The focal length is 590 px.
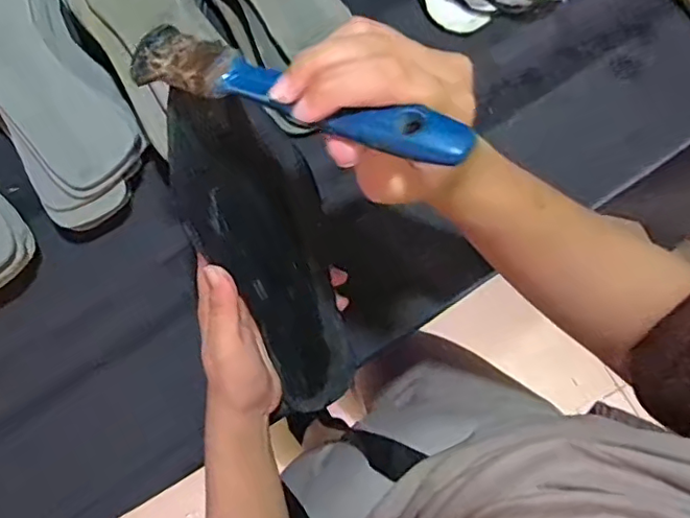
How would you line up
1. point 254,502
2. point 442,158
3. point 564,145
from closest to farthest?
point 442,158
point 254,502
point 564,145

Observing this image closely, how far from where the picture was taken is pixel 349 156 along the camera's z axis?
23.5 cm

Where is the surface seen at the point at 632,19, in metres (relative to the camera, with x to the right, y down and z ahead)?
(0.240, -0.204, 0.531)

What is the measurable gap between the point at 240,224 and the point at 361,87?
0.142m

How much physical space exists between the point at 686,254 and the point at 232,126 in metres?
1.390

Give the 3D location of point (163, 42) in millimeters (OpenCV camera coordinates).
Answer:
(-86, -102, 264)

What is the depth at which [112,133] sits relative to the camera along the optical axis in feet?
1.280

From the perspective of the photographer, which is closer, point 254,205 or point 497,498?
point 497,498

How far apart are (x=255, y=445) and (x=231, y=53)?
0.800 ft

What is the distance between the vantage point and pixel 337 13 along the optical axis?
1.402ft

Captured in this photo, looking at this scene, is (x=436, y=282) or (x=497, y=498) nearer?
(x=497, y=498)

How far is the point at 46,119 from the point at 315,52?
0.831 ft

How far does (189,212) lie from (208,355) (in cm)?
9.5

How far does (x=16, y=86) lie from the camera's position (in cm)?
38.2

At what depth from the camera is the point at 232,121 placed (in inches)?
12.02

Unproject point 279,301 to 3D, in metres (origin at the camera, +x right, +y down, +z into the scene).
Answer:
(-0.044, 0.027, 0.379)

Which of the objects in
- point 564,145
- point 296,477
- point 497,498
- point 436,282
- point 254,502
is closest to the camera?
point 497,498

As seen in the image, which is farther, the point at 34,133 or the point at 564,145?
the point at 564,145

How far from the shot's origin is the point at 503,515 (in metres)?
0.289

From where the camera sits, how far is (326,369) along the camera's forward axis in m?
0.423

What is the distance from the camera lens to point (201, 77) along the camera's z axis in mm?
253

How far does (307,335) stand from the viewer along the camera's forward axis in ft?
1.319

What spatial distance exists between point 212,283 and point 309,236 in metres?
0.068
